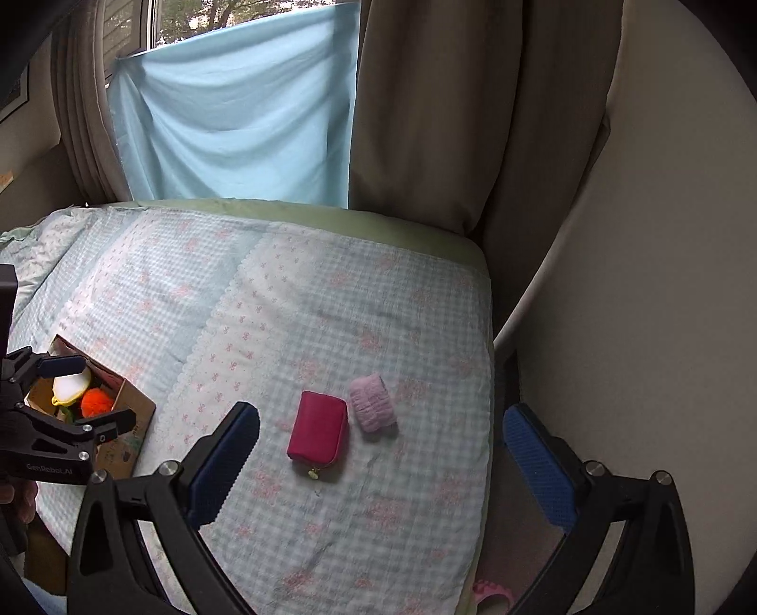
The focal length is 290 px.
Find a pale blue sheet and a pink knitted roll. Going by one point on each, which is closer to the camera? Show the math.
Pale blue sheet: at (237, 109), depth: about 71.3 cm
Pink knitted roll: at (373, 403), depth: about 38.8 cm
Compare the depths: 38.8 < 71.3
Closer to the camera: pink knitted roll
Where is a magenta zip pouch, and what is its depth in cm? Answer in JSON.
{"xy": [318, 432], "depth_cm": 36.3}
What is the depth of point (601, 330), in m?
0.394
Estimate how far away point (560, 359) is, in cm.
51.2
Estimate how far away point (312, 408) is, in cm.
38.1
